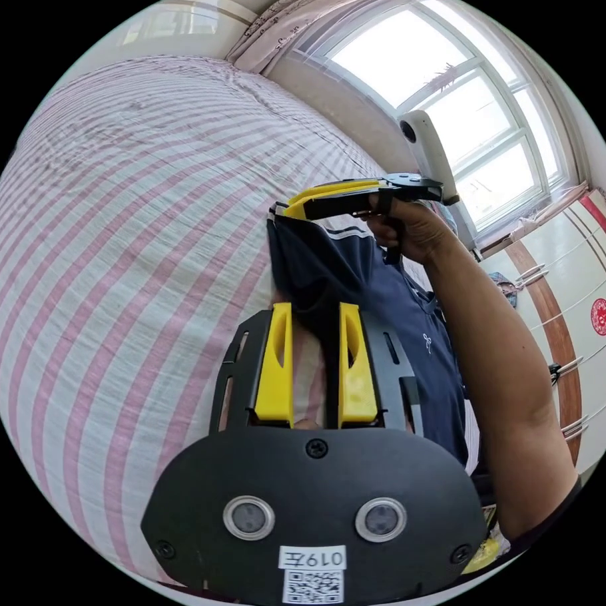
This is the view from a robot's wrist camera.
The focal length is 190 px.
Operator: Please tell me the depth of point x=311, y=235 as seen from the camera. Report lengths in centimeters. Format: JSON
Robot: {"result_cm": 29.8}
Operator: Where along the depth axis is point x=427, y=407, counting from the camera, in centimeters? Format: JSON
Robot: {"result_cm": 36.4}
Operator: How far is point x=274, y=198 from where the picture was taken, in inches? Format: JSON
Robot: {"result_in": 13.8}
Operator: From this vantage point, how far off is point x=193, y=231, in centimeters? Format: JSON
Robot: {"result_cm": 21.5}
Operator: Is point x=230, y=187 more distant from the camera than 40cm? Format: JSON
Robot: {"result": false}
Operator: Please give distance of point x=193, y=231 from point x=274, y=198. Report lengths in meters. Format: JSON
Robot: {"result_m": 0.202}
